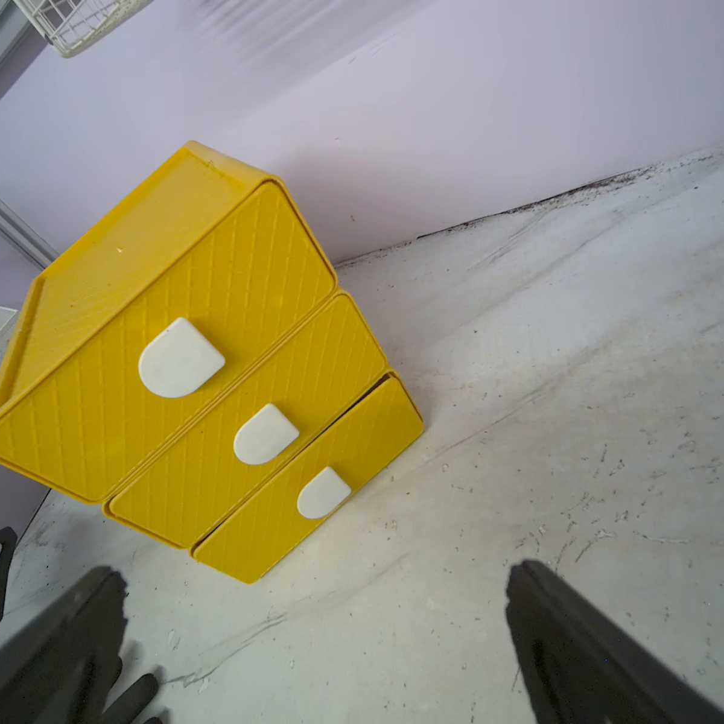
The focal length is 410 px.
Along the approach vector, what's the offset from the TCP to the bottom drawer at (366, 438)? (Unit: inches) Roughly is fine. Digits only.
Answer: 7
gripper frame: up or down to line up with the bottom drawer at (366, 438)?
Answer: down
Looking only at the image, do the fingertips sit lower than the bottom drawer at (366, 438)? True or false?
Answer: true
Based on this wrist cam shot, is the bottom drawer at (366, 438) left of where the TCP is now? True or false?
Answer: false
